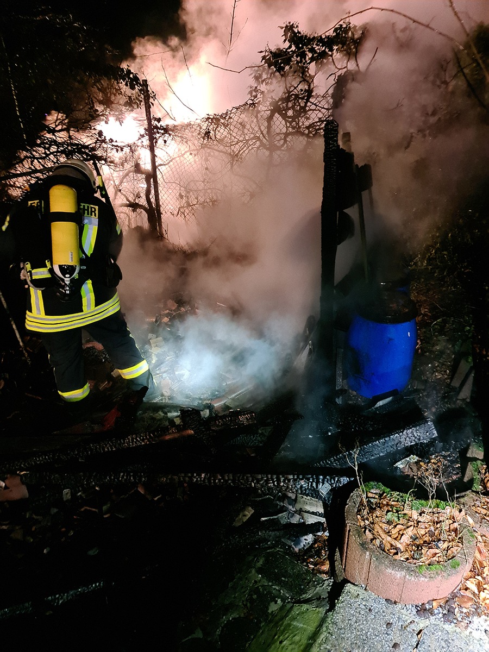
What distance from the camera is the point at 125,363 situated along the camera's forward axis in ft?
12.5

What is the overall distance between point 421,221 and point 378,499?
24.7 ft

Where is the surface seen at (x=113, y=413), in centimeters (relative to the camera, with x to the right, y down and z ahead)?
(-152, 102, 360)

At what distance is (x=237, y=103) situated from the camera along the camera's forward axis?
7105mm

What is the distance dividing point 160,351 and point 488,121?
25.0 ft

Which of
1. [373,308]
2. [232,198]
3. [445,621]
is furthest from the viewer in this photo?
[232,198]

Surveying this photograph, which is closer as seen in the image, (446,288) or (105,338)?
(105,338)

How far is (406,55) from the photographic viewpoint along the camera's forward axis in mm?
4855

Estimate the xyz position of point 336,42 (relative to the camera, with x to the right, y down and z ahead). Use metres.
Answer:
(1.77, -5.44, 5.96)

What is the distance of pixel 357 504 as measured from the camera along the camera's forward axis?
84.0 inches

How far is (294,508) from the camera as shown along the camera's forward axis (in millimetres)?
2789

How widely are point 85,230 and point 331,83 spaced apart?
619 centimetres

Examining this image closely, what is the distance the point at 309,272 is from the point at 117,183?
16.4 ft

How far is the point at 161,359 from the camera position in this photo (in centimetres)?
495

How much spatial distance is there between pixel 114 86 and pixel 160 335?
5.72 meters

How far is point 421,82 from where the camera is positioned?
208 inches

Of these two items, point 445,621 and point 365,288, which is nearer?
point 445,621

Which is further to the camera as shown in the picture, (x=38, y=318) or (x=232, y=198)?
(x=232, y=198)

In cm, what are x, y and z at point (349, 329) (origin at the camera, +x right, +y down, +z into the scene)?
(123, 4, 366)

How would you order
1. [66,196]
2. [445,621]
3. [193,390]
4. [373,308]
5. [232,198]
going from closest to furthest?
[445,621], [66,196], [373,308], [193,390], [232,198]

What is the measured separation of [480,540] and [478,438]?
1.47 metres

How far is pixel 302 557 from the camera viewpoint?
242 centimetres

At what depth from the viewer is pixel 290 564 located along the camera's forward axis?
93.2 inches
